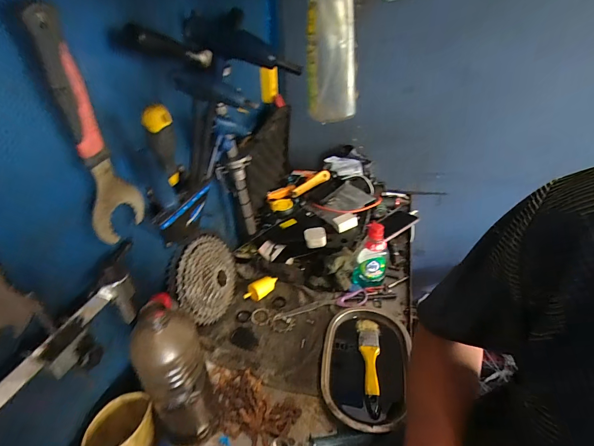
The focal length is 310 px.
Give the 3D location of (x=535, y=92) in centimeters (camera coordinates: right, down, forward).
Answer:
(66.5, -36.3, 84.5)

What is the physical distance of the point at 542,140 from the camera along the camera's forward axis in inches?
35.17

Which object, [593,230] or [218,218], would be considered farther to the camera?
[218,218]

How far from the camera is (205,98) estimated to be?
0.371 meters

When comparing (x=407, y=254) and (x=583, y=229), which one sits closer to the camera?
(x=583, y=229)

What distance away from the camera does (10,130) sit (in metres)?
0.311

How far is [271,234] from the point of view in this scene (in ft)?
2.578

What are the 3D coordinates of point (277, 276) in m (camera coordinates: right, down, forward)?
(-0.046, 0.130, 0.754)

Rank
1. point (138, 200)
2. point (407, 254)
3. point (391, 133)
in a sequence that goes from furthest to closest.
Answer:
1. point (391, 133)
2. point (407, 254)
3. point (138, 200)

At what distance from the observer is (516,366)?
0.771ft

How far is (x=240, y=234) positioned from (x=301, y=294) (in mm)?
212

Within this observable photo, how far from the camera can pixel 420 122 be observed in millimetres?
905

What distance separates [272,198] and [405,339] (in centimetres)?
49.0

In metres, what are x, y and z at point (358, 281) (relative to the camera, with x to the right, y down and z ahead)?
(0.145, 0.138, 0.728)

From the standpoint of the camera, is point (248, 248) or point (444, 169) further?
point (444, 169)

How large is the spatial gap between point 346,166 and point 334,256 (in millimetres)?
397

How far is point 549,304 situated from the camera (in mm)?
199

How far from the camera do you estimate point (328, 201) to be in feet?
2.855

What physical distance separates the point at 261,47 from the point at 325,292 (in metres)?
0.488

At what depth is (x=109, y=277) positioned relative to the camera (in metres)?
0.383

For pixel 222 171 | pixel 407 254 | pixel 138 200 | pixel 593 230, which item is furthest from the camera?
pixel 407 254

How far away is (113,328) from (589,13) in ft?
3.937

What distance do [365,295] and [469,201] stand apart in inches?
23.08
